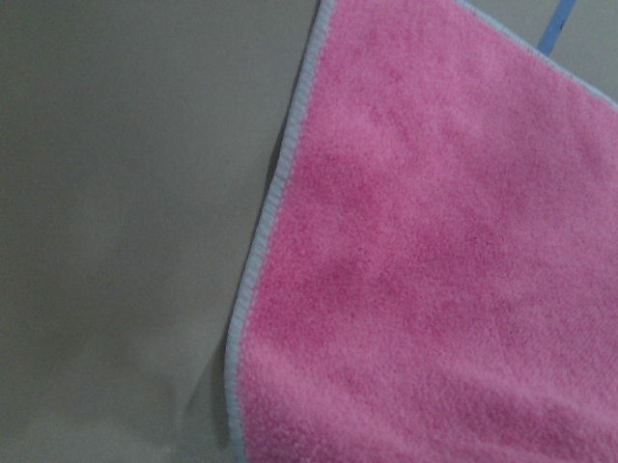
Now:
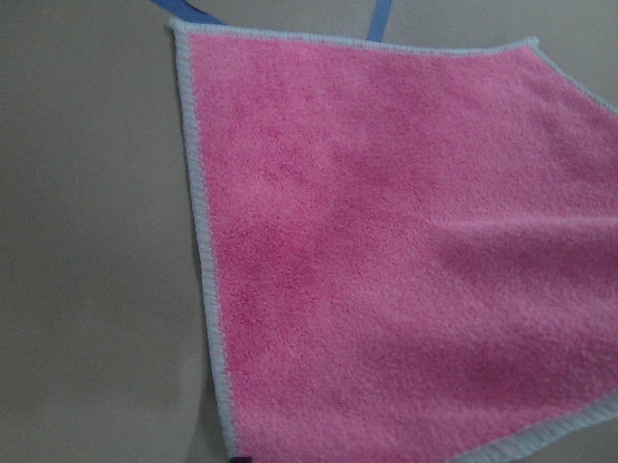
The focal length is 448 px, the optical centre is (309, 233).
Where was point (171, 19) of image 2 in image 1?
out of view
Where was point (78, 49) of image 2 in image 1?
out of view
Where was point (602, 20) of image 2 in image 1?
out of view
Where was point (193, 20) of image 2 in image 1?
out of view
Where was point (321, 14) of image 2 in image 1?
out of view
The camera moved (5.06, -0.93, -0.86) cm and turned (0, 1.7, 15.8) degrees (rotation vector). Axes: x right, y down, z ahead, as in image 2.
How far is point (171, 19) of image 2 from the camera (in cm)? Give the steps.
Same point in image 1: out of view, so can't triangulate
Estimated depth ≈ 21.1 cm
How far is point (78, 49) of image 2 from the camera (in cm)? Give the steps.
Same point in image 1: out of view, so can't triangulate
Estimated depth ≈ 19.2 cm
